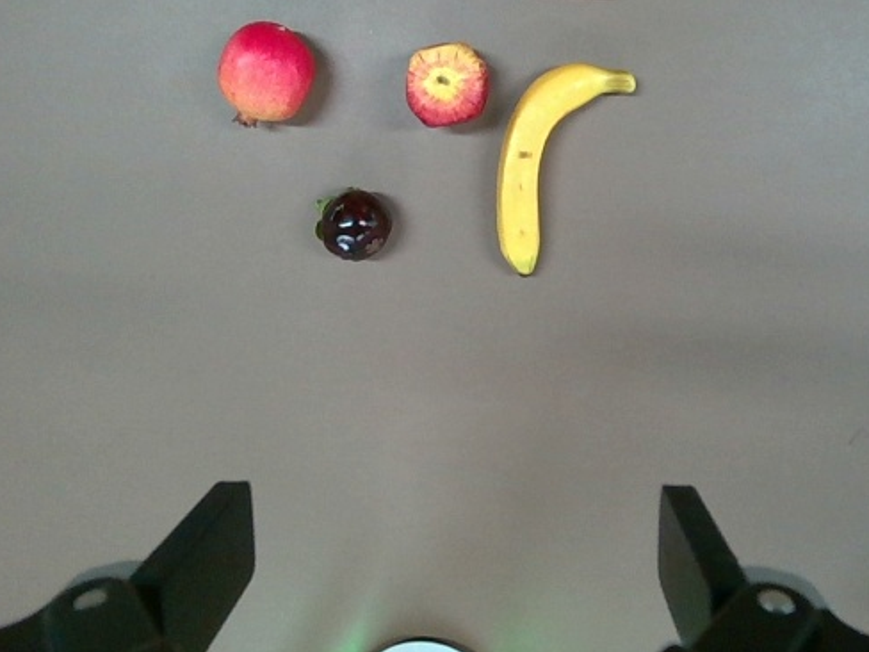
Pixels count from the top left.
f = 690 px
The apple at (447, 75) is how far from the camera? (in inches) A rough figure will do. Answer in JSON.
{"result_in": 21}

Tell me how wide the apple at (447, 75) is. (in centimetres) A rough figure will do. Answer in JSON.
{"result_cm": 6}

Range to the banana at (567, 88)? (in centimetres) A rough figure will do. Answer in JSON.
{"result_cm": 56}

